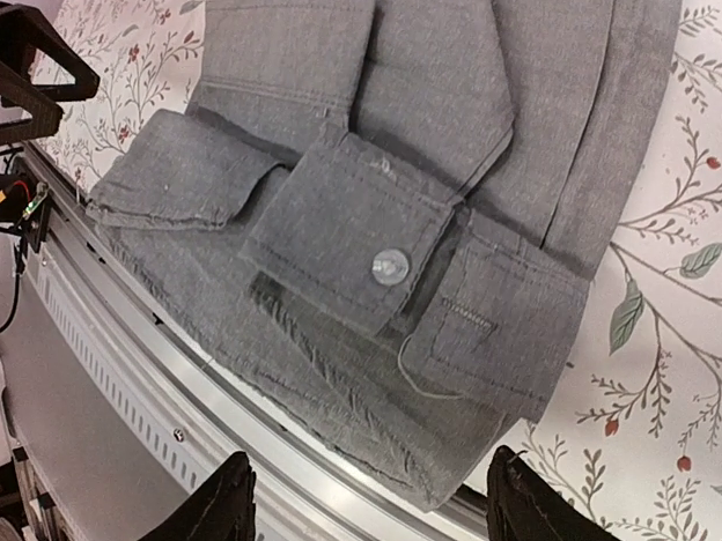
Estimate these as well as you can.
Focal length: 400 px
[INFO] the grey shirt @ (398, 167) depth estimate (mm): 133
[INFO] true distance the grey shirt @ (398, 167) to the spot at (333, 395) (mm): 85
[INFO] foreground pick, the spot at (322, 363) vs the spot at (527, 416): spot at (527, 416)
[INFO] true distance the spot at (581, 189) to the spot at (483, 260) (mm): 48
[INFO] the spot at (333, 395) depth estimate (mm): 139
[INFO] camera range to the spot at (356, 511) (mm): 187
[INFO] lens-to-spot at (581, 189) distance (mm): 126
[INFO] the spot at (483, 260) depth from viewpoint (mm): 123
